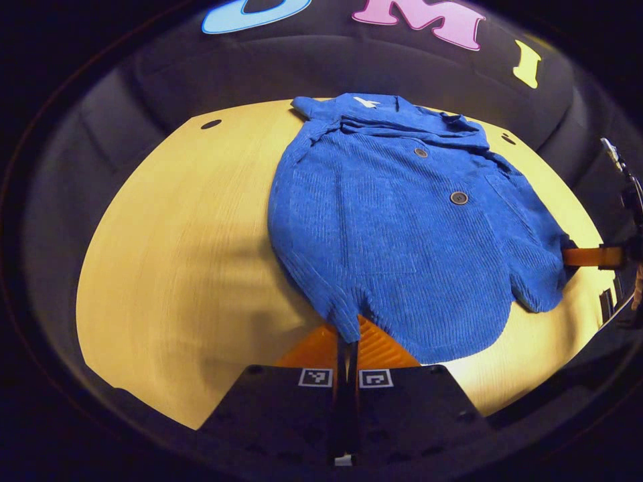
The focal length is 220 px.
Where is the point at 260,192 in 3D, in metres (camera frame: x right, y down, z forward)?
(-0.073, -0.065, 0.241)

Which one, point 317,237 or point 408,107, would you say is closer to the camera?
point 317,237

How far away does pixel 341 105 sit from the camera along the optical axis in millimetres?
348

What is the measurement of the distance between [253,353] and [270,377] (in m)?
0.083

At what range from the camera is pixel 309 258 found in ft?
0.550

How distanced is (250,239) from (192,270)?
0.239 ft

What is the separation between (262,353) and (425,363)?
0.400 ft

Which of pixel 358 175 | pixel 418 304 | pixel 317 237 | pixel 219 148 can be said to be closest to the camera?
pixel 418 304

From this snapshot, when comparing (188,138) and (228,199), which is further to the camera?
(188,138)

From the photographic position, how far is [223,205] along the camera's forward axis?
23.5 centimetres

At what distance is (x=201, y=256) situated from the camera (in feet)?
0.652

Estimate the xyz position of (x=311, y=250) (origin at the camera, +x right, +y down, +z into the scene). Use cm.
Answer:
(-0.8, 0.9, 17.4)

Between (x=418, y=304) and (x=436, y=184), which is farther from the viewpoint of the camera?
(x=436, y=184)

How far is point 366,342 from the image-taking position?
10.4 centimetres

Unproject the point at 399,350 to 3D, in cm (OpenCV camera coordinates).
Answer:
(3.9, 6.5, 9.3)

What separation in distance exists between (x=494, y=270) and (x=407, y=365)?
142 mm

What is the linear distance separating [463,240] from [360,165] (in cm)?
15.5

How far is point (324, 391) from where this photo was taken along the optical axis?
0.061 metres

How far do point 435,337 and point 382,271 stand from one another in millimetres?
74

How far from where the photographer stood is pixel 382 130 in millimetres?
287

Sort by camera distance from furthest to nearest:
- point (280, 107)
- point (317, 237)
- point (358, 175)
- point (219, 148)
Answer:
1. point (280, 107)
2. point (219, 148)
3. point (358, 175)
4. point (317, 237)

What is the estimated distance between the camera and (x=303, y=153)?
25.7 centimetres

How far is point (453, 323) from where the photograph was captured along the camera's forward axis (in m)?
0.130
